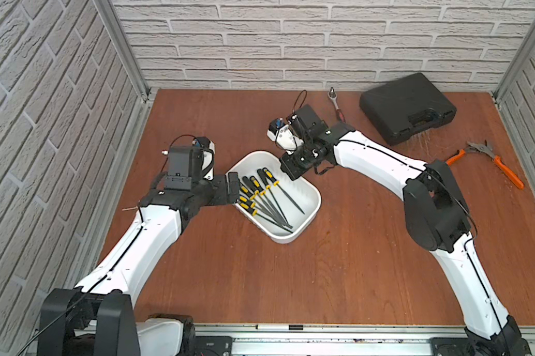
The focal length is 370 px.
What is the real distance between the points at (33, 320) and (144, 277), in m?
0.486
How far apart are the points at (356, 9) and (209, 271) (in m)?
0.776
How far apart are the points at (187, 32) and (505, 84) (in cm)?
100.9
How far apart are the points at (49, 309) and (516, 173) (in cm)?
107.6
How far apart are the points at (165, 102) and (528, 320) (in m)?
1.130
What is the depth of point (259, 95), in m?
1.233
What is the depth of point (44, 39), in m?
0.790
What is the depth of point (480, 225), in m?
0.948
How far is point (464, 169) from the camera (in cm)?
104.7
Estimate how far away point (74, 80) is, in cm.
89.8
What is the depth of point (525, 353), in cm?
76.3
